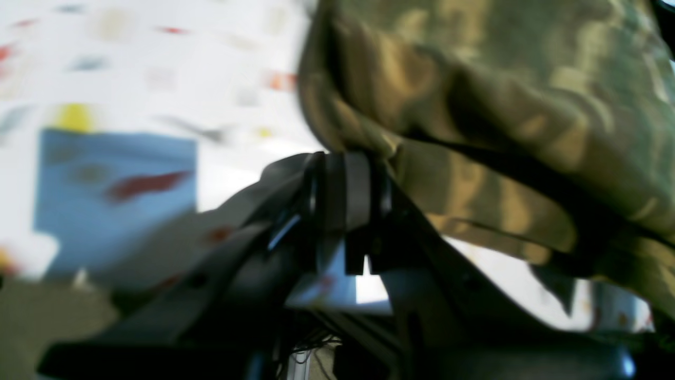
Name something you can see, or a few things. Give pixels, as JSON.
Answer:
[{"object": "T-shirt", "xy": [501, 96]}]

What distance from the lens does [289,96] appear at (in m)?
0.137

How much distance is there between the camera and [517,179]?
0.514 feet
